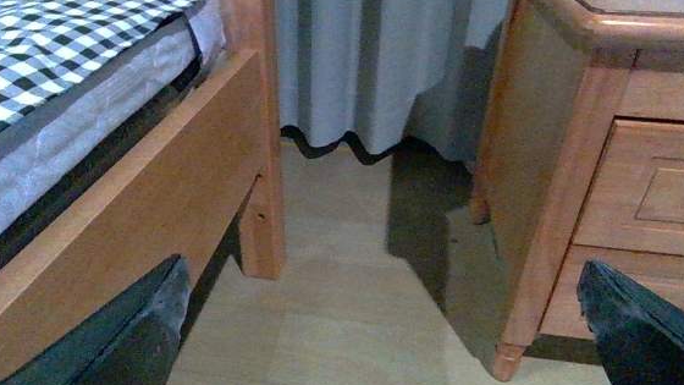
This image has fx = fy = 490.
How far is the fingertip position from the checked cover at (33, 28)? -> My estimate: 326 millimeters.
